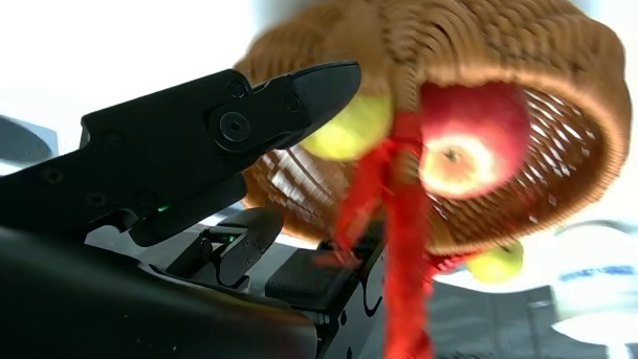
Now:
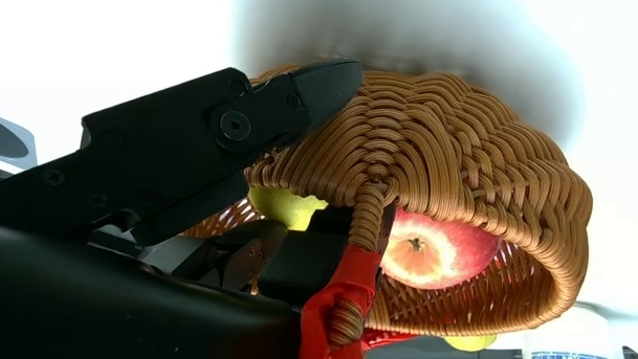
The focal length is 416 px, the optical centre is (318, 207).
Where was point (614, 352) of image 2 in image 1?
[637, 262]
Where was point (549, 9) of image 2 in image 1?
out of view
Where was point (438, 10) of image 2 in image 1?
out of view
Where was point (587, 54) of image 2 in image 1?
out of view
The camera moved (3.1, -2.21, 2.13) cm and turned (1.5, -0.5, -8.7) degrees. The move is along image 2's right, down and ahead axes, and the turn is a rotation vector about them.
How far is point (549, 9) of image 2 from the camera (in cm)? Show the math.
Same point in image 1: out of view, so can't triangulate
Depth ≈ 15.1 cm
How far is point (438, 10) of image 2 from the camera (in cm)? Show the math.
Same point in image 1: out of view, so can't triangulate
Depth ≈ 16.0 cm
